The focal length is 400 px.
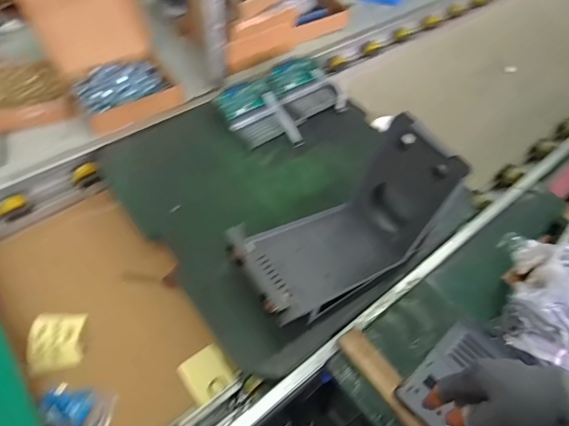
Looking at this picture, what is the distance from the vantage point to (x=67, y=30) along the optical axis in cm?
89.9

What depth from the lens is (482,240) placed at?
767mm

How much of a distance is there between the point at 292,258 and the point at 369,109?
1.28 metres

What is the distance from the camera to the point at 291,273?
0.63 meters

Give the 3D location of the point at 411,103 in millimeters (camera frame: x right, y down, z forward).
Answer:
(509, -442, 1596)

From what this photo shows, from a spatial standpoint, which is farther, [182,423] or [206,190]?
[206,190]

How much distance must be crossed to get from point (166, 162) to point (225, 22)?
33.4 centimetres

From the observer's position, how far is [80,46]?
93.3 cm

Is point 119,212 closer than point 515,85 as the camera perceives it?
Yes

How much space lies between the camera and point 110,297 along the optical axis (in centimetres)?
73.1

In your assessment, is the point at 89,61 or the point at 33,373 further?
the point at 89,61

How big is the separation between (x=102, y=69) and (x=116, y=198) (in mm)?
351

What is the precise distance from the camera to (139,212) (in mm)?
762

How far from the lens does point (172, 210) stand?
0.76m

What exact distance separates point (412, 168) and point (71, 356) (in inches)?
24.98

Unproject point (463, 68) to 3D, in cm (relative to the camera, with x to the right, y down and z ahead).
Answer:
(59.4, -48.1, 131.5)

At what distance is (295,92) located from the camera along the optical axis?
945 millimetres

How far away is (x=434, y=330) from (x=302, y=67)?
66.8 cm

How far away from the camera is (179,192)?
757 millimetres

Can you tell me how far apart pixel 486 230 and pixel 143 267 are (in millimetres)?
677

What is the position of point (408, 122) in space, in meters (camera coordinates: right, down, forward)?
(0.189, -0.139, 0.608)

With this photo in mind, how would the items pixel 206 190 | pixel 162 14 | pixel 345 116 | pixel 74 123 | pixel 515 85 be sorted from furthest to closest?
pixel 515 85
pixel 162 14
pixel 345 116
pixel 74 123
pixel 206 190

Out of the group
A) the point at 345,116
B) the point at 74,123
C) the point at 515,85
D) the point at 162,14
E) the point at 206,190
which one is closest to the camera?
the point at 206,190
